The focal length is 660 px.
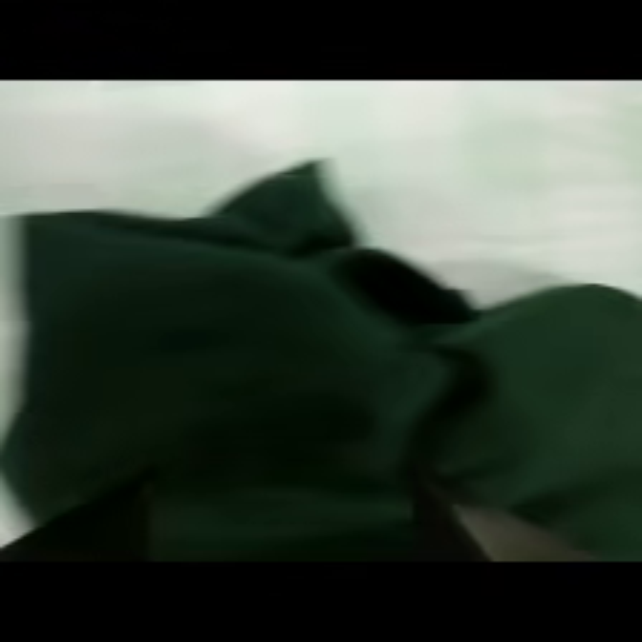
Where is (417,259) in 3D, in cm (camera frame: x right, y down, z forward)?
(6.5, -4.6, 31.1)

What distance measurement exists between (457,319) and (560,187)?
0.093m

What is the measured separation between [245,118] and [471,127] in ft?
0.369

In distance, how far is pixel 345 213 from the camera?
12.25 inches

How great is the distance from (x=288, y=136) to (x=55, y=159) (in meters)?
0.108

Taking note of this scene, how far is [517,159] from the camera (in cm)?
32.6

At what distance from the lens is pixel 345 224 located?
0.306 meters

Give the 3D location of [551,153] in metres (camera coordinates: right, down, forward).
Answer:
(0.136, -0.102, 0.329)

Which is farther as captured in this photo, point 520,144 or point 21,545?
point 520,144

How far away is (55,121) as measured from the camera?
302 mm

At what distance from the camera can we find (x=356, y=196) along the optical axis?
0.313 m

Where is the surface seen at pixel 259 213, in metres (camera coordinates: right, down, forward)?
(-0.009, -0.065, 0.298)

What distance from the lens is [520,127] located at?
330 millimetres

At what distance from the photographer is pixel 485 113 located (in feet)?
1.080

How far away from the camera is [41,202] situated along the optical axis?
29.6cm

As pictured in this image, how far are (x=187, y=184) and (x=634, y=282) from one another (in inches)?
8.72

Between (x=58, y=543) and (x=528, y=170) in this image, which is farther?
(x=528, y=170)

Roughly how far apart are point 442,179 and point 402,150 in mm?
24

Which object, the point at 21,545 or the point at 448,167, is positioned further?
the point at 448,167

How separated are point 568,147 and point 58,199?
249mm

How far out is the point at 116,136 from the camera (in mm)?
305
